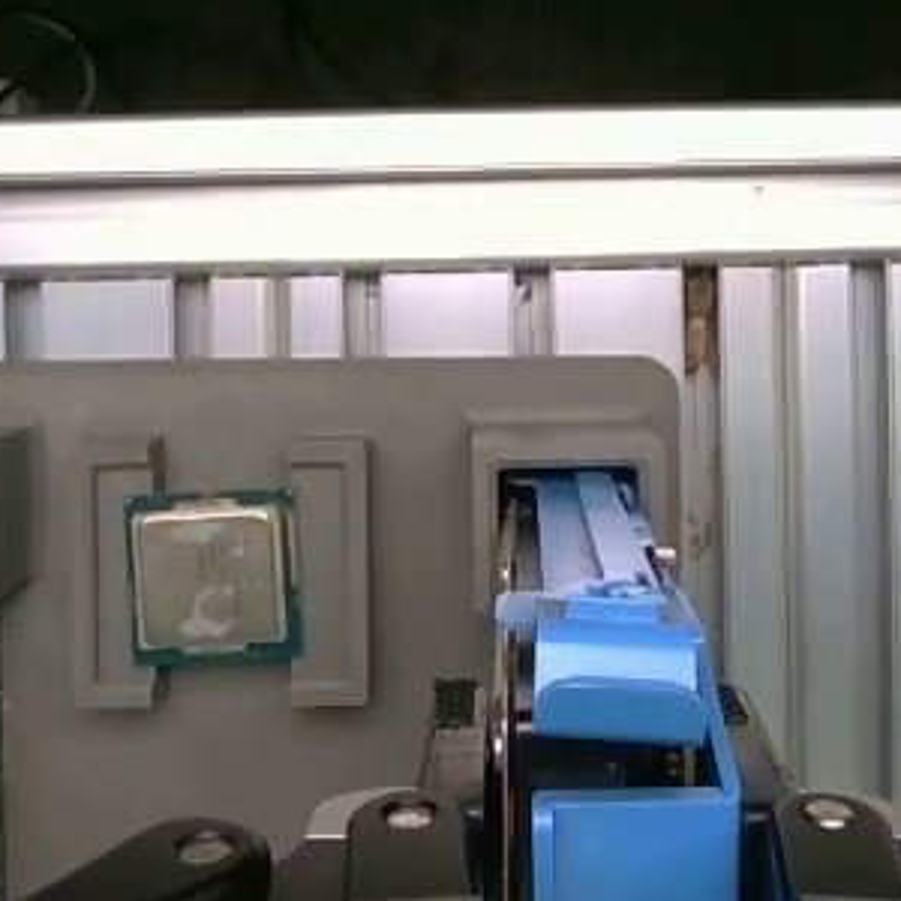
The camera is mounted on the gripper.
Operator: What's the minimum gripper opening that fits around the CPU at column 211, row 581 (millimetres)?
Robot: 36 mm
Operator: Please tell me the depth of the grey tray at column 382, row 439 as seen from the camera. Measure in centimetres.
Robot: 26.9 cm
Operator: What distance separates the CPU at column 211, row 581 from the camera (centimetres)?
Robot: 25.8 cm
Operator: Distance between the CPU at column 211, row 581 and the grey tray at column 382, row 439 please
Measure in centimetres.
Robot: 4.8 cm
